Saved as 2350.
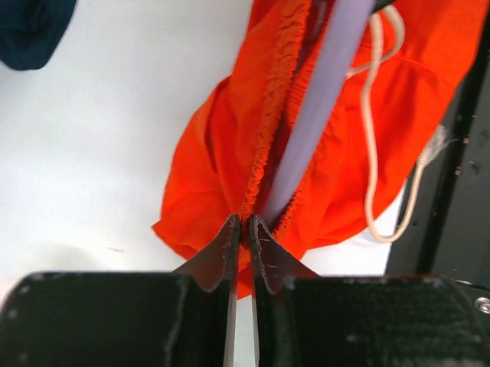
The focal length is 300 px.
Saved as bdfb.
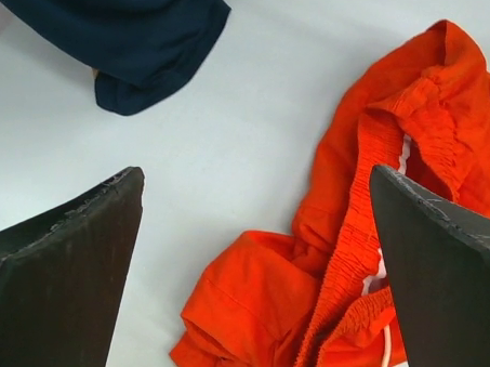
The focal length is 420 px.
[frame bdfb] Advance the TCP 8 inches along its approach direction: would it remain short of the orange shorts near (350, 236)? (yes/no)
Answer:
no
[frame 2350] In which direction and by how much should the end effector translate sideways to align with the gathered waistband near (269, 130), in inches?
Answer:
0.5 inches right, roughly.
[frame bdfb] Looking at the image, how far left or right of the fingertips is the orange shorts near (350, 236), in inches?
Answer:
3.4 inches right or so.
